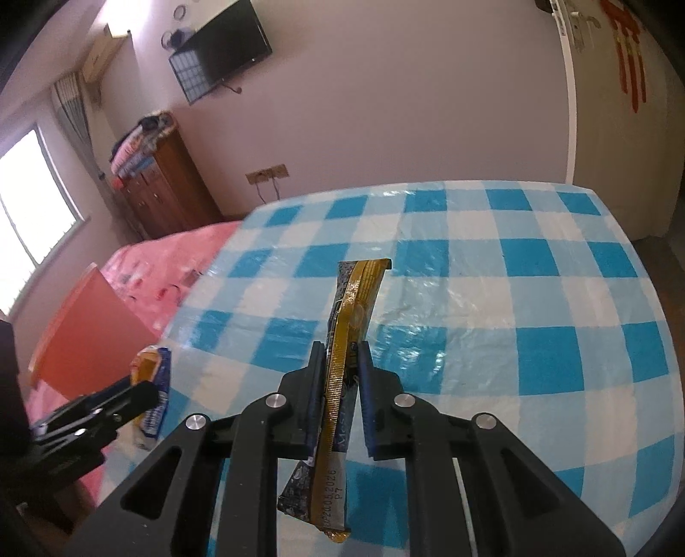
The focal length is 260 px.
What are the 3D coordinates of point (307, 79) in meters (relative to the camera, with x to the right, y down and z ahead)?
(-0.193, -1.053, 1.054)

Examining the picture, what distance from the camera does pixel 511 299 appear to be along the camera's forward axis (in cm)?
19.4

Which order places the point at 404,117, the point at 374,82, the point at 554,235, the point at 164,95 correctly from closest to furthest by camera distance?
1. the point at 554,235
2. the point at 374,82
3. the point at 404,117
4. the point at 164,95

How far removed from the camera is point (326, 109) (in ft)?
3.835

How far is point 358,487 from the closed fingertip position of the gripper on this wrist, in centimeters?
9.6

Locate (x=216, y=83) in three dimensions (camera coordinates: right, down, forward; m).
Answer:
(-0.752, -1.176, 1.075)

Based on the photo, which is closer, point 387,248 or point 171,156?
point 387,248

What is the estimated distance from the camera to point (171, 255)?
0.753 m

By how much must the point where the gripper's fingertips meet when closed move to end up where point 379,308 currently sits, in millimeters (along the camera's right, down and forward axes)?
(30, -15, 103)

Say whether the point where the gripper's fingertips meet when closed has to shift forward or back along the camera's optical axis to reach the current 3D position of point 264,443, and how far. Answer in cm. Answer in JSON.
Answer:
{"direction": "back", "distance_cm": 6.9}

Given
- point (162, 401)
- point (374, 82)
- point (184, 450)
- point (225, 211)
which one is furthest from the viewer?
point (225, 211)

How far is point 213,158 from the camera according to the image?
5.304 feet

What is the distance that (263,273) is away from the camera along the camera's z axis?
12.73 inches

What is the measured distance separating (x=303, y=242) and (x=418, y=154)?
1.153 metres

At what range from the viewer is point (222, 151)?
1557mm

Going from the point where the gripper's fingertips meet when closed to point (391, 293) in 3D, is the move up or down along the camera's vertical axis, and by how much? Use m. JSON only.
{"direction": "up", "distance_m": 0.027}

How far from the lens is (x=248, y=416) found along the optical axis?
7.0cm

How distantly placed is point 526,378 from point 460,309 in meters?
0.081

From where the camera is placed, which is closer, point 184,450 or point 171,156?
point 184,450

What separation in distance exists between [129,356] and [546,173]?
1669 millimetres

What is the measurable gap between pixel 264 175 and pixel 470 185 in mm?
1597

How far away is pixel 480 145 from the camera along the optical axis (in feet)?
3.439

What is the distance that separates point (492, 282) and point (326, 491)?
0.210 metres

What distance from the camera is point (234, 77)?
3.608ft

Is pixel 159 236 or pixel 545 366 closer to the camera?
pixel 545 366

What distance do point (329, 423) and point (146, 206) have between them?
2563mm

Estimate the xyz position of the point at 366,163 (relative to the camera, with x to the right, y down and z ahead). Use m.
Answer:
(0.121, -0.666, 1.359)
